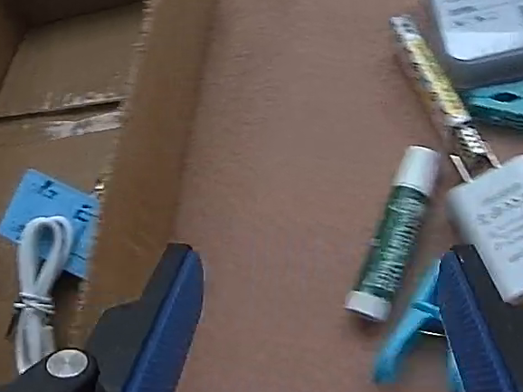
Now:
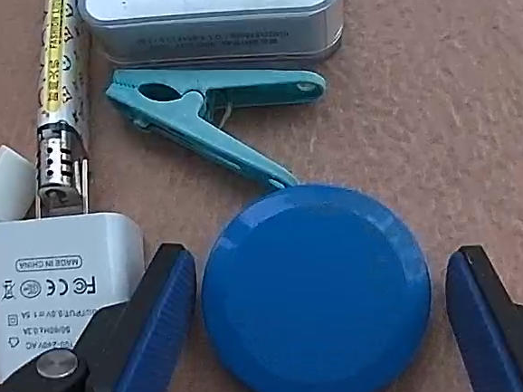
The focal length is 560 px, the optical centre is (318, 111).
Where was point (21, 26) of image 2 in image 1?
[372, 80]
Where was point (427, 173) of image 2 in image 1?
out of view
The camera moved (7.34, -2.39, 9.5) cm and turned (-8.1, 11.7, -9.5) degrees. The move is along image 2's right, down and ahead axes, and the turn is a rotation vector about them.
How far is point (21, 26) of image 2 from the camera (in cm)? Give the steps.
Same point in image 1: (372, 80)
Lens distortion: too large to triangulate
Estimated depth ≈ 16.1 cm
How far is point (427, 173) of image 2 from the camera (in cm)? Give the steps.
Same point in image 1: out of view, so can't triangulate
Estimated depth ≈ 13.8 cm
